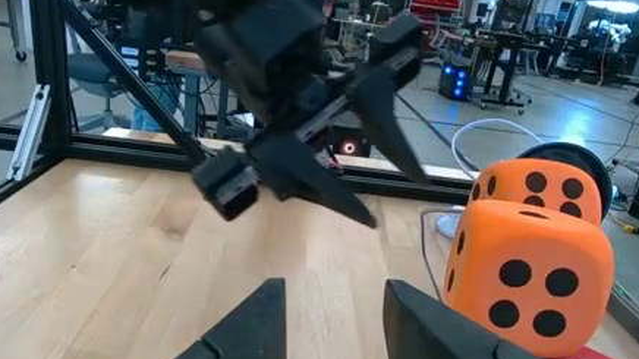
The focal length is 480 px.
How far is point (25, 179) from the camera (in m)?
0.64
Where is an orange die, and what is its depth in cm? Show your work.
Location: (531, 182)
Endpoints: (481, 175), (599, 197)
Size in pixels = sqrt((599 - 481)^2 + (197 - 175)^2) = 120 px
True size: about 8.4 cm
Distance from the camera = focal length * true size / size in pixels = 480 * 8.4 / 120 = 33.6 cm
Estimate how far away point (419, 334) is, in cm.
8.3
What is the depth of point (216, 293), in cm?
45.8
